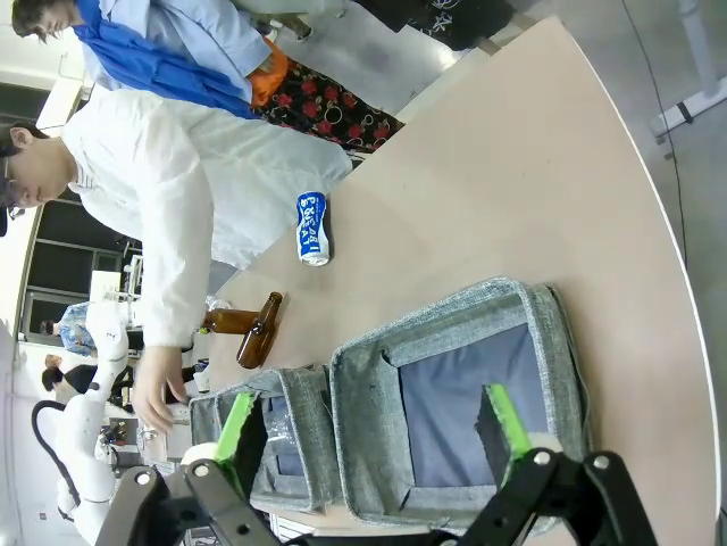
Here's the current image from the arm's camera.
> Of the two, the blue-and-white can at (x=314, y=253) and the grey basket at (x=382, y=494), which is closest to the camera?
the grey basket
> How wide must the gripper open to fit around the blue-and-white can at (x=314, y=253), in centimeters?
about 4.9cm
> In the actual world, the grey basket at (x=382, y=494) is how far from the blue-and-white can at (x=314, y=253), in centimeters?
about 39.2cm
